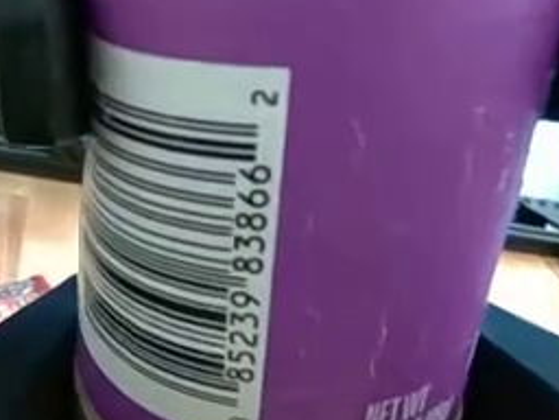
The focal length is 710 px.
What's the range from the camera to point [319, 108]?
Approx. 4.9 centimetres.

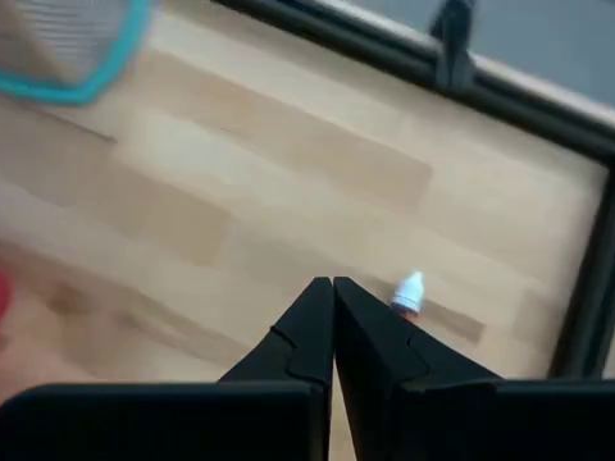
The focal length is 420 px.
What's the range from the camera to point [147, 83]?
Approx. 29.6 centimetres.

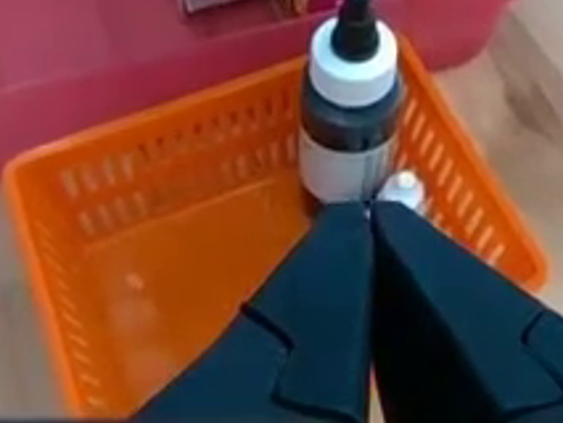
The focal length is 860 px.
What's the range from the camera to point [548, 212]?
Approx. 34.8 centimetres.

